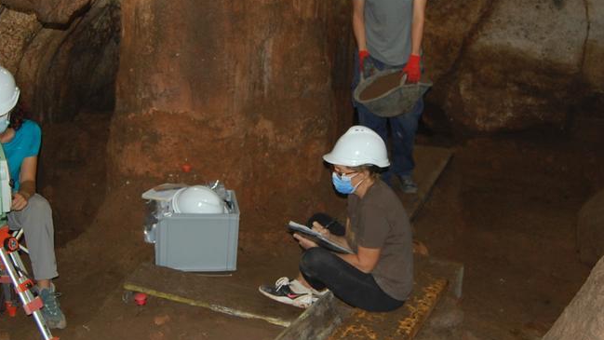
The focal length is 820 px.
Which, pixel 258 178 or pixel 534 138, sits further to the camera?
pixel 534 138

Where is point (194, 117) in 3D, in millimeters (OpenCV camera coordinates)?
(-844, -408, 6385)

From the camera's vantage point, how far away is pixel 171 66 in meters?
6.32

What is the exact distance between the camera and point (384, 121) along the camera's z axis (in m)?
6.52

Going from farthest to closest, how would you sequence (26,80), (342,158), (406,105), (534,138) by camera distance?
(534,138) > (26,80) > (406,105) > (342,158)

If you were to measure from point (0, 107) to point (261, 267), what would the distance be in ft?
7.15

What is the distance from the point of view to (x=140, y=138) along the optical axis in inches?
253

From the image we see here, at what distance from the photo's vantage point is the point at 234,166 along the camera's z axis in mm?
6454

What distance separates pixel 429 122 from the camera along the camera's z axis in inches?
382

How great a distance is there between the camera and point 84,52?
8.98 m

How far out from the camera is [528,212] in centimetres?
799

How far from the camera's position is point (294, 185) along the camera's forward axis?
681cm

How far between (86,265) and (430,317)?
2604 mm

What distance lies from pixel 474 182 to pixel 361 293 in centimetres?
381

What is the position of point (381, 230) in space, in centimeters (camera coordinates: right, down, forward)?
(47, 36, 490)

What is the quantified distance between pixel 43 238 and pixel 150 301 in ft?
2.69

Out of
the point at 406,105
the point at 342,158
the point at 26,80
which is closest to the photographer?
the point at 342,158

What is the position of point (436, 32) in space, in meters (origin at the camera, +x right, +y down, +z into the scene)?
(1.53, -1.56, 9.19)

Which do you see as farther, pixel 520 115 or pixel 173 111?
pixel 520 115

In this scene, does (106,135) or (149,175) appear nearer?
(149,175)

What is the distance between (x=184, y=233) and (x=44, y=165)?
3.19 meters

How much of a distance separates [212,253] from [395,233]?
57.7 inches

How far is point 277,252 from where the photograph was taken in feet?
20.9
